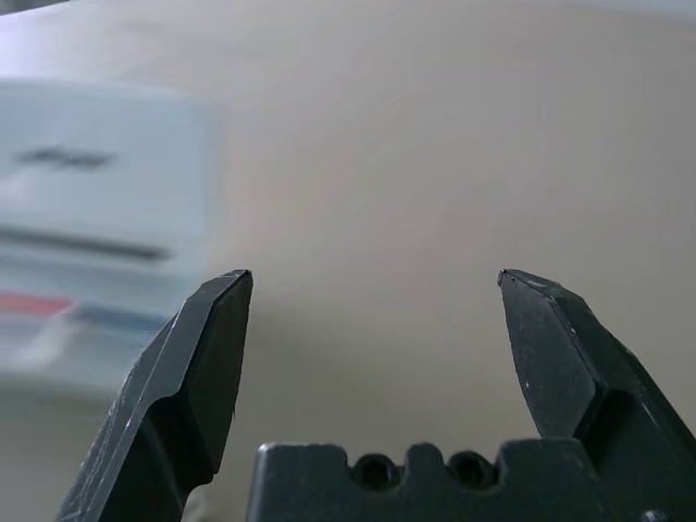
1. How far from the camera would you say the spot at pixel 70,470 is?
0.181 m.
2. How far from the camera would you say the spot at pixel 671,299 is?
0.268 m.
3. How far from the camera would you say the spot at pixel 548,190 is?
0.356 m.
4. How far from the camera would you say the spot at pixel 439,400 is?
0.211 m.
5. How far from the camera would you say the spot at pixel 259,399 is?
0.209 m.
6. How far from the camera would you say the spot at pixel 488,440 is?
0.197 m.
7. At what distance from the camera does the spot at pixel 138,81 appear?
0.498 m.
